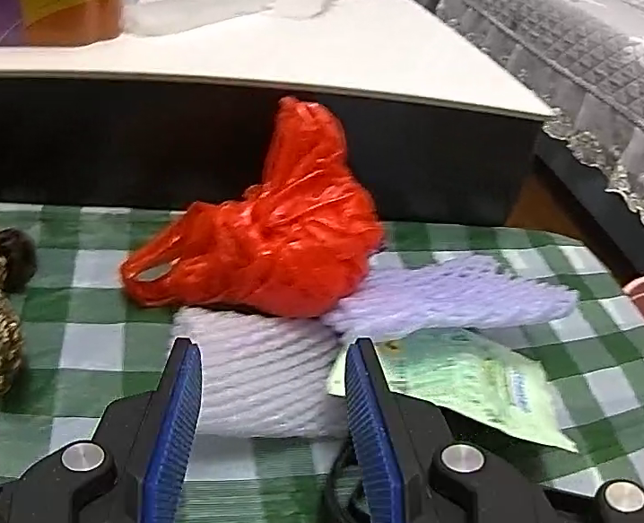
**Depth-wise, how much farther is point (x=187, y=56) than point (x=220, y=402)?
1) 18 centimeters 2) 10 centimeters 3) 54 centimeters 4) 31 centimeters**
2)

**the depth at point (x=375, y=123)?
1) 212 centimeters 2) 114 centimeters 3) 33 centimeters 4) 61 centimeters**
3)

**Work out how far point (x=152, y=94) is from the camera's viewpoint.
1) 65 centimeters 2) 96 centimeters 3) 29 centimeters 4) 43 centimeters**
3)

